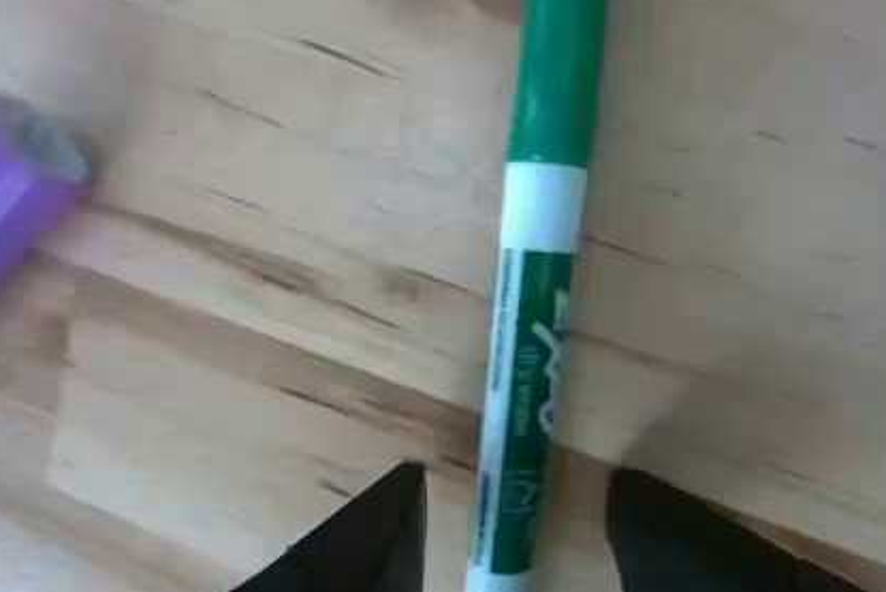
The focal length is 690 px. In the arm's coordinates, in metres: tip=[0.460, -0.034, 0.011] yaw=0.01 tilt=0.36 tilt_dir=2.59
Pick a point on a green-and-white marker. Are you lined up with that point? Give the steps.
Green-and-white marker: at (530, 357)
Where the gripper would land: (535, 503)
Error right in the image ≈ 0.001 m
Error up in the image ≈ 0.024 m
Image right, in the arm's axes = (cos(yaw), sin(yaw)) = (cos(0.01), sin(0.01)) = (1.000, 0.010)
Image up, in the arm's axes = (-sin(yaw), cos(yaw)) = (-0.010, 1.000)
Move = error right · image right + error up · image up = 0.001 · (1.000, 0.010) + 0.024 · (-0.010, 1.000) = (0.001, 0.024) m
Target = tip + move = (0.460, -0.034) + (0.001, 0.024) = (0.461, -0.010) m
Distance to move = √(0.001² + 0.024²) = 0.024 m
Lined up (within 0.02 m)? 0.024 ≥ 0.02, so no
